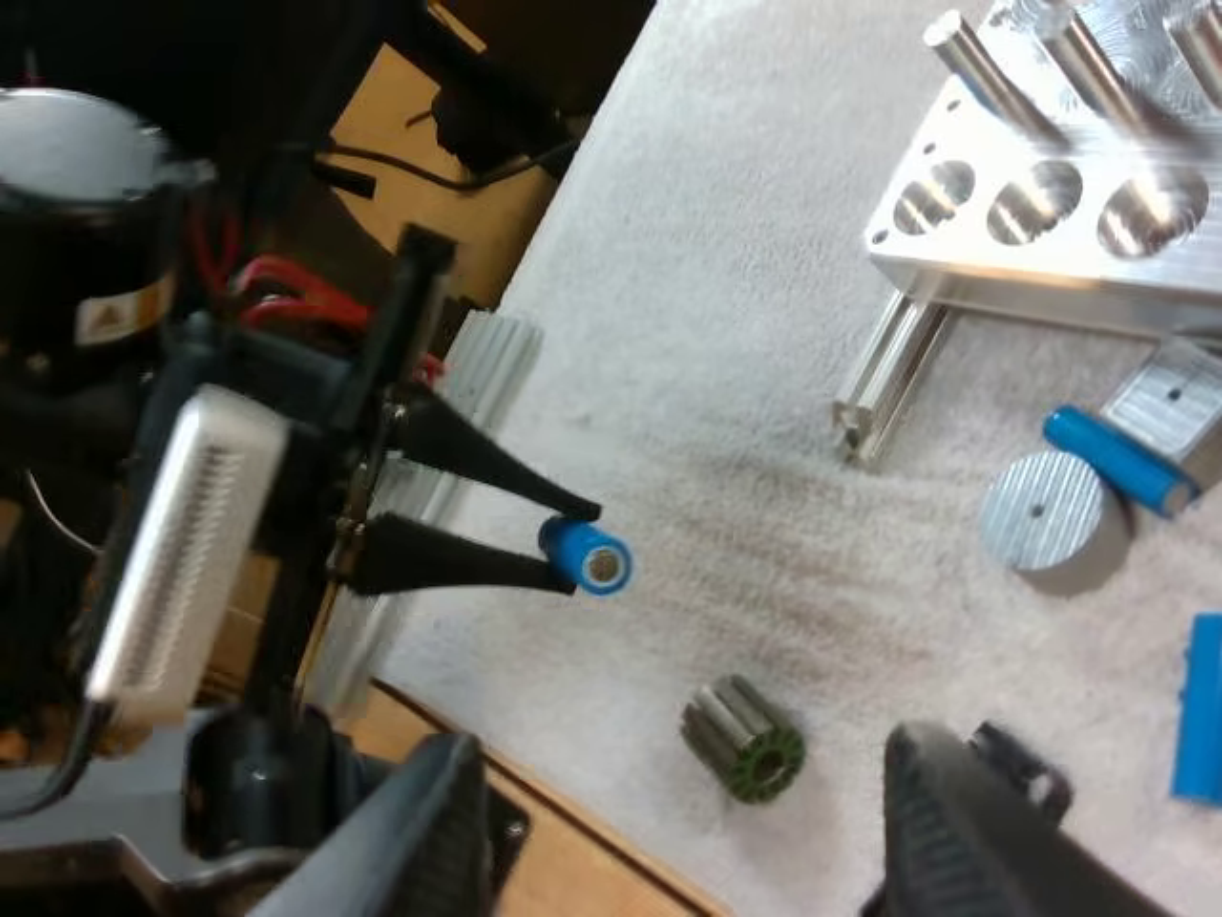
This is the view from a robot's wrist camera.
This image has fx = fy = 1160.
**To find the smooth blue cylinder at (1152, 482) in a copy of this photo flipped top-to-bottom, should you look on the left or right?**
right

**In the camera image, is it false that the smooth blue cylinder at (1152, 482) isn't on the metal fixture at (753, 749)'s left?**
no

